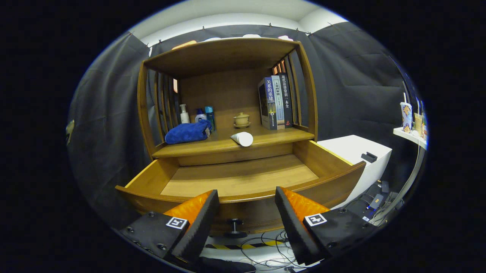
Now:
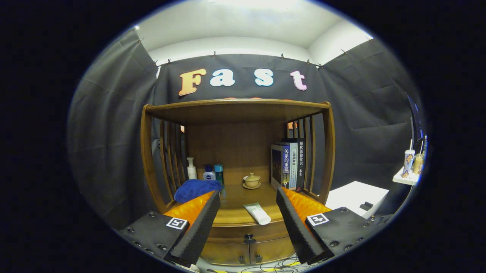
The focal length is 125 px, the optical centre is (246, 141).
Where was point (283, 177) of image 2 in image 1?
[269, 107]
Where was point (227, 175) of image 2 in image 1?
[218, 118]
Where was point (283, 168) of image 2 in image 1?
[268, 97]
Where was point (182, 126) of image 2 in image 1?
[175, 80]
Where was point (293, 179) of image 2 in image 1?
[280, 110]
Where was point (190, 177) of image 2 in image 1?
[183, 122]
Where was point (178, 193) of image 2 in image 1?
[169, 133]
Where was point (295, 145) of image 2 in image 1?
[277, 77]
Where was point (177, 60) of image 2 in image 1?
[167, 39]
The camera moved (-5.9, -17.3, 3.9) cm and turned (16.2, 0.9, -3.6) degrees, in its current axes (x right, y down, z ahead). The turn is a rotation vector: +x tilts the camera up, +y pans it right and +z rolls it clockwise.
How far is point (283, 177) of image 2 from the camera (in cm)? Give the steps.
Same point in image 1: (269, 107)
Lens distortion: too large to triangulate
Depth ≈ 45.7 cm
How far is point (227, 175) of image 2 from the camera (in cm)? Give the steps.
Same point in image 1: (218, 118)
Lens distortion: too large to triangulate
Depth ≈ 64.7 cm
